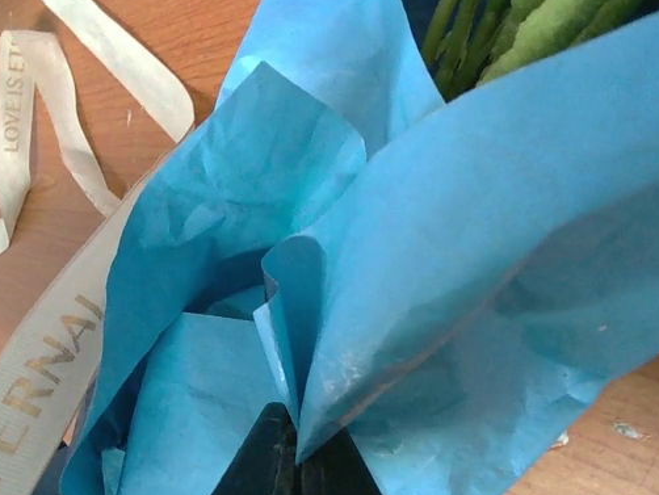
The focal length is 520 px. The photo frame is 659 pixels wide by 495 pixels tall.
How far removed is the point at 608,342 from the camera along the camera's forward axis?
10.4cm

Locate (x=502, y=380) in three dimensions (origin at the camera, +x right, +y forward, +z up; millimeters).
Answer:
(36, 110, -28)

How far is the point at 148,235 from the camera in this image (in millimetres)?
112

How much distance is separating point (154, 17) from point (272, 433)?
0.706 feet

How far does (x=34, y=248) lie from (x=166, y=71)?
202 mm

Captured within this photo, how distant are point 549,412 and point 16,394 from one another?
11.8 centimetres

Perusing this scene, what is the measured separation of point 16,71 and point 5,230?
11.7 centimetres

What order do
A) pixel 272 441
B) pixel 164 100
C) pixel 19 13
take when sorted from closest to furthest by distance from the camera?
pixel 272 441 < pixel 164 100 < pixel 19 13

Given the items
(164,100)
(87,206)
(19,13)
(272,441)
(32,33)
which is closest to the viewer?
(272,441)

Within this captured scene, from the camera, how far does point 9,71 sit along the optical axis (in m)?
0.338

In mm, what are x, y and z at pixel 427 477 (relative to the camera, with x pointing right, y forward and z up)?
(21, 110, -49)

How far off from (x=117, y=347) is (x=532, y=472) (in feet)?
0.327

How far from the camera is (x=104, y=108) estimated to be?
0.873 ft

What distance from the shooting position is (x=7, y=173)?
1.116 feet

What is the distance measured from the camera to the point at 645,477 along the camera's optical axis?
108 mm

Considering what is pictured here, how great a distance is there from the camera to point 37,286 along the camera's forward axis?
347mm

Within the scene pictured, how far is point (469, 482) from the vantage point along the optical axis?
0.113 metres

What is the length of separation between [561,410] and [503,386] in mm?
13

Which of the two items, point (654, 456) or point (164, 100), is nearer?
point (654, 456)

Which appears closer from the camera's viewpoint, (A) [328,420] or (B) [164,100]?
(A) [328,420]

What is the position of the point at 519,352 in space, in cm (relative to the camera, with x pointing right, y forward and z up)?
(3.9, 10.8, -2.2)

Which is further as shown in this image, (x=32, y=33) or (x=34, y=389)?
(x=32, y=33)

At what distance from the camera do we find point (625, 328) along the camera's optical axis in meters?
0.102
